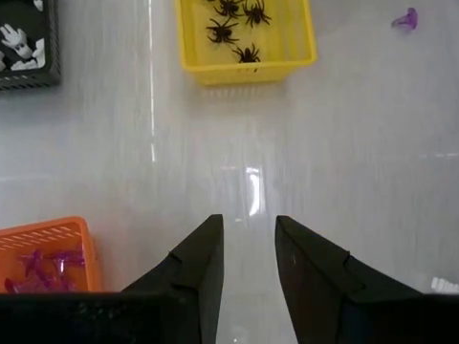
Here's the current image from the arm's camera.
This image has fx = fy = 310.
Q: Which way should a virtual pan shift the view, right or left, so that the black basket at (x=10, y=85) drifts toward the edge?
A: right
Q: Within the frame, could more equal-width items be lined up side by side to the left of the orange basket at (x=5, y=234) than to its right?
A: no
